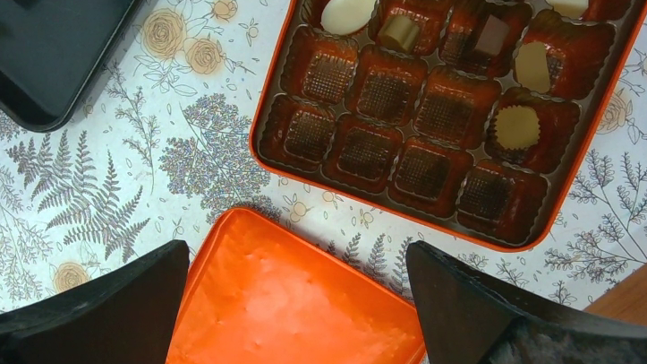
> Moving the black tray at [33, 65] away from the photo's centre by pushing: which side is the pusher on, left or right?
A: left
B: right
B: right
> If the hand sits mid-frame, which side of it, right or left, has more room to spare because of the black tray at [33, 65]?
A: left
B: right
B: right
